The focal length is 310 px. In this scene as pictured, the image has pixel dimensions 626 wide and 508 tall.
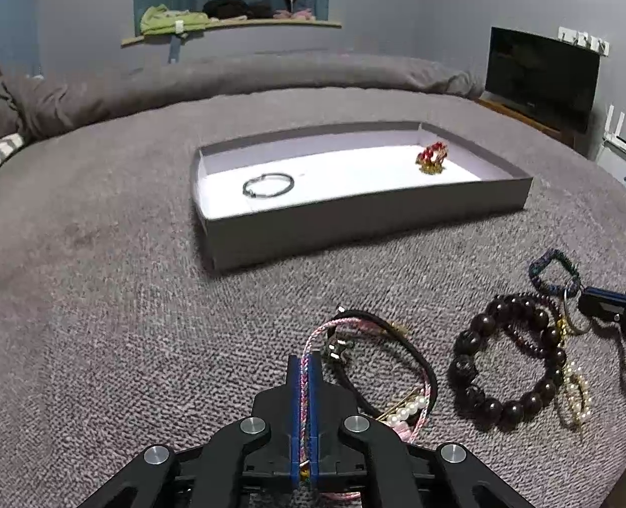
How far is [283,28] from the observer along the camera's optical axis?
189.0cm

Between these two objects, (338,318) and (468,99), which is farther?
(468,99)

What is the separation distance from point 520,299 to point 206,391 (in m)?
0.182

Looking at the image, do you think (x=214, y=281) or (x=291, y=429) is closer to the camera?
(x=291, y=429)

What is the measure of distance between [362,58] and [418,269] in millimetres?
963

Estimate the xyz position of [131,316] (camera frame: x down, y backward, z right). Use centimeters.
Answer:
(3.2, -14.5, -9.9)

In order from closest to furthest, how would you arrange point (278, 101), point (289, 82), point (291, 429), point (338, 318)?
point (291, 429) < point (338, 318) < point (278, 101) < point (289, 82)

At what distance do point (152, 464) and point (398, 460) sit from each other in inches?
2.35

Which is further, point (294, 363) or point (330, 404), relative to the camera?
point (294, 363)

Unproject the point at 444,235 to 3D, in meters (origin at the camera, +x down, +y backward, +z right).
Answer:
(-0.015, -0.211, 0.095)

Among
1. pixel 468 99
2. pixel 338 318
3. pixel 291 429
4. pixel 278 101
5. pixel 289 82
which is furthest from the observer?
pixel 468 99

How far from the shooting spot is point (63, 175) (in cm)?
37.6

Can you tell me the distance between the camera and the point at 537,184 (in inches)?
12.82

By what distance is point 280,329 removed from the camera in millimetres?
145

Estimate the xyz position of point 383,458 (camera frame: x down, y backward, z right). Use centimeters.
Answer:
(4.8, -6.1, 1.7)

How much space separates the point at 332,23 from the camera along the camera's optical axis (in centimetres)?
195.4

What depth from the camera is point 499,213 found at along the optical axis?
9.62 inches

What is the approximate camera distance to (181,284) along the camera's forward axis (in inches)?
6.96

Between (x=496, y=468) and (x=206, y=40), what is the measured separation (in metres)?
2.505

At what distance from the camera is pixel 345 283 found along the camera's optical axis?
6.70 inches

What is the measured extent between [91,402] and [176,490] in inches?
3.21

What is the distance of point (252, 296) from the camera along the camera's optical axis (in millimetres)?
164

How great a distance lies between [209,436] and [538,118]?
182.8 cm
